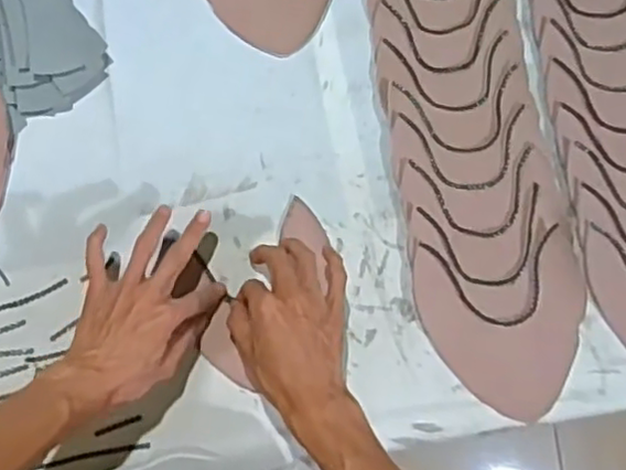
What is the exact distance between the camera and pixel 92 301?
56.8 centimetres

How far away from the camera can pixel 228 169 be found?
2.246 ft

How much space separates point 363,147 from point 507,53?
195 millimetres

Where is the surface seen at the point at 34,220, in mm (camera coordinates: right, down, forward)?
(-276, -14, 646)

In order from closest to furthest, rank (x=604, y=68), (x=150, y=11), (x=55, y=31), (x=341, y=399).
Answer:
(x=341, y=399), (x=55, y=31), (x=150, y=11), (x=604, y=68)

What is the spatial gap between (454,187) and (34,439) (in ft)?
1.511

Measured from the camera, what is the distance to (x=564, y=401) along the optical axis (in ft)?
2.349

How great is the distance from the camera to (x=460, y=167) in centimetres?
72.3

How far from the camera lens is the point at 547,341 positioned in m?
0.717

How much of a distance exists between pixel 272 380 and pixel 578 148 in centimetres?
41.1

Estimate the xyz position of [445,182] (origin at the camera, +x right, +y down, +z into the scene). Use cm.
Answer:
(13.3, -5.7, 71.7)

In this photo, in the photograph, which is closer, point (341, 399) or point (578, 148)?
point (341, 399)

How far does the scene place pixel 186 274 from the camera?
0.662 metres

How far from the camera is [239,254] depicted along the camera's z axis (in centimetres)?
67.7

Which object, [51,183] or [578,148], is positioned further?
[578,148]

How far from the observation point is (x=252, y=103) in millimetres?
697

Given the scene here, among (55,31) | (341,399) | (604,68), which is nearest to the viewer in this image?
(341,399)

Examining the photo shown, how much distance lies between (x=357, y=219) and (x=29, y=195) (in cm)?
33.1

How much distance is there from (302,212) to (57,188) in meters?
0.249

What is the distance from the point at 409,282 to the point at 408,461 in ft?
3.422

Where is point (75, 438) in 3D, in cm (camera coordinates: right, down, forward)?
(-21.4, 17.9, 61.8)

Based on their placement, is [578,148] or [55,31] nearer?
[55,31]

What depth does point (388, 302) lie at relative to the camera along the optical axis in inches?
27.45
